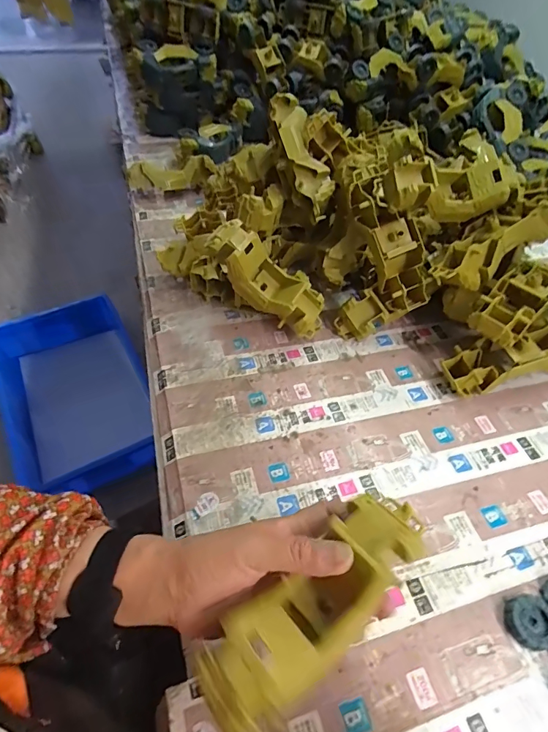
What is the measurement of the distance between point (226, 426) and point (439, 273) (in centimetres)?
30.8

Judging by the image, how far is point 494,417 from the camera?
480mm

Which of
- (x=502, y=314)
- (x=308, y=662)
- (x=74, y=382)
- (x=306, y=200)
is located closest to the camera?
(x=308, y=662)

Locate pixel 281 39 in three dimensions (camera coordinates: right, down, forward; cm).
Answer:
(1.6, -73.0, 93.2)

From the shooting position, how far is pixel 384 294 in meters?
0.53

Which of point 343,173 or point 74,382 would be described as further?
point 74,382

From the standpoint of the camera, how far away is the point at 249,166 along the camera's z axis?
64.3cm

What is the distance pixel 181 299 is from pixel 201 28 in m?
0.73

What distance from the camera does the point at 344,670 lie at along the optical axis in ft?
1.05

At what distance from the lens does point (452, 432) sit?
1.531 ft

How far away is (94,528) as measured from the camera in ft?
1.01

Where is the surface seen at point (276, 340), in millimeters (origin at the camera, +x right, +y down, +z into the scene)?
(4, -34, 561)

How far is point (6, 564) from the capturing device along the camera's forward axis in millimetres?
274

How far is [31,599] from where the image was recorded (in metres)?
0.27

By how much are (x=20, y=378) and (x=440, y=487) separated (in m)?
1.50

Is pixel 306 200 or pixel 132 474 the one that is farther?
pixel 132 474

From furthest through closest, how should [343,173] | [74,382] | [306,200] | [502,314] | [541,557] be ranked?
[74,382] > [306,200] > [343,173] > [502,314] > [541,557]

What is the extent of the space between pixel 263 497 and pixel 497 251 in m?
0.38

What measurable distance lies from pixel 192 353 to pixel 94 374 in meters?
1.16

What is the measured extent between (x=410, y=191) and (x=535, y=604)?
1.369 feet

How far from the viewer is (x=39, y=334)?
1.49 m

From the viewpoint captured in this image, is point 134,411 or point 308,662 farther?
point 134,411

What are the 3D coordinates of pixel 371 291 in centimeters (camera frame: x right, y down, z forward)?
(12.6, -9.6, 53.6)
